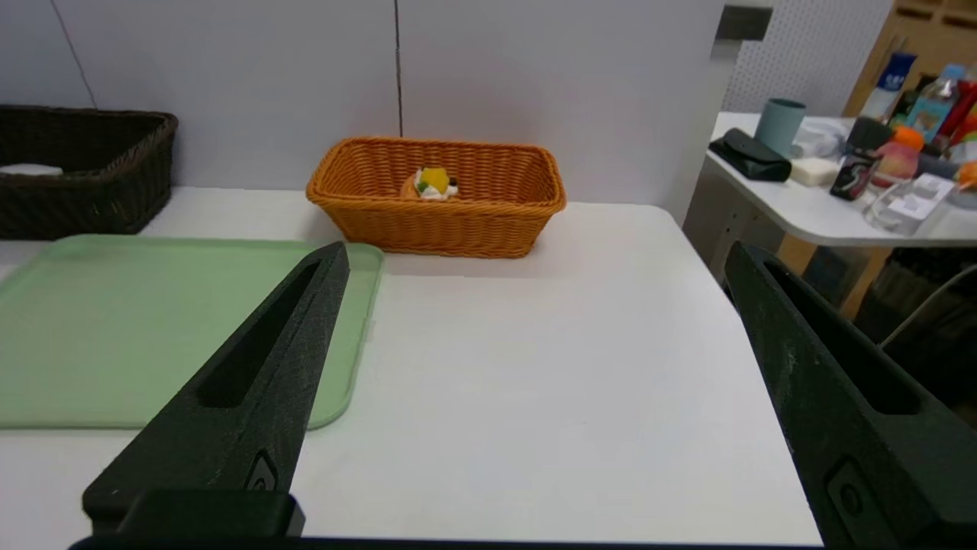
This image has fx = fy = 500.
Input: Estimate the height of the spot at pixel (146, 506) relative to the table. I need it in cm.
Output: 28.2 cm
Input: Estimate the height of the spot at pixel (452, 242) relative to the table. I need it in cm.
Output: 2.8 cm
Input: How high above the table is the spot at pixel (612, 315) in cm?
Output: 0.0 cm
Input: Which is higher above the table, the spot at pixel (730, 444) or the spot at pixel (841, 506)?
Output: the spot at pixel (841, 506)
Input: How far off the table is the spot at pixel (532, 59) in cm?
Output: 20.0 cm
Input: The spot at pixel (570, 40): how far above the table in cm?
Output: 22.5 cm
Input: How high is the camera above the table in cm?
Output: 33.8 cm
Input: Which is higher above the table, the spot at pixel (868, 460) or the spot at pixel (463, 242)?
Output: the spot at pixel (868, 460)
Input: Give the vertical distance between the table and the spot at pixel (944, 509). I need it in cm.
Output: 28.3 cm
